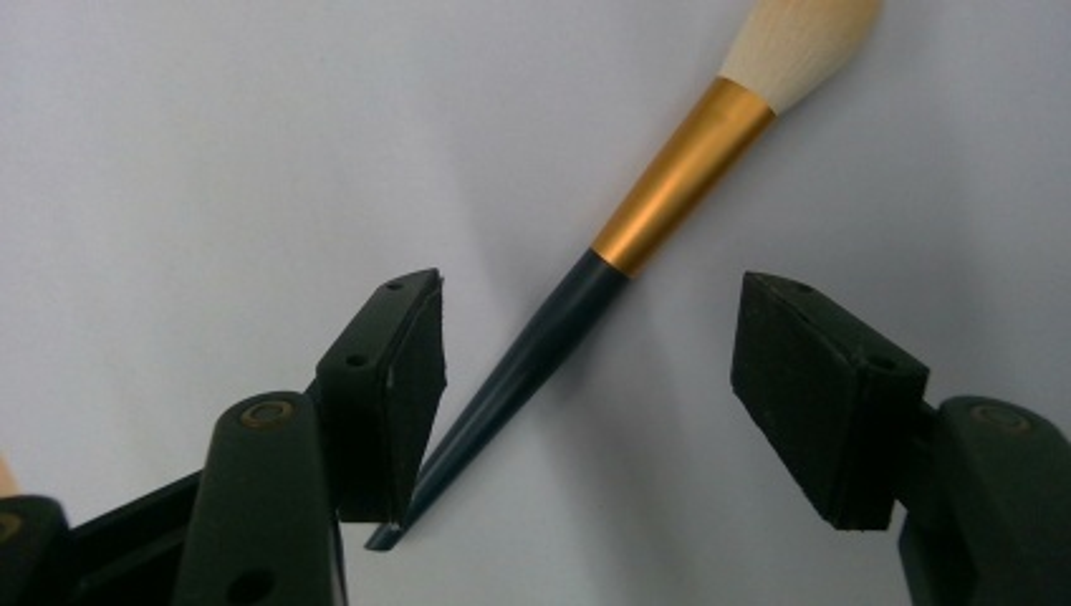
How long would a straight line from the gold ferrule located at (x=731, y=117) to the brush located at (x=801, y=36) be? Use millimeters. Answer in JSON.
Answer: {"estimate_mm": 19}
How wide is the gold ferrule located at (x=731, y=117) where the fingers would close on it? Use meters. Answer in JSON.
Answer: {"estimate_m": 0.013}
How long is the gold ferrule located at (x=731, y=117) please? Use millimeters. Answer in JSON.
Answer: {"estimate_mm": 46}
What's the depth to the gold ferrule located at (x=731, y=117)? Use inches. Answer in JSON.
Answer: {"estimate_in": 4.5}
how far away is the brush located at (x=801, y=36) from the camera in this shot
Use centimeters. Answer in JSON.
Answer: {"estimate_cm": 10.6}
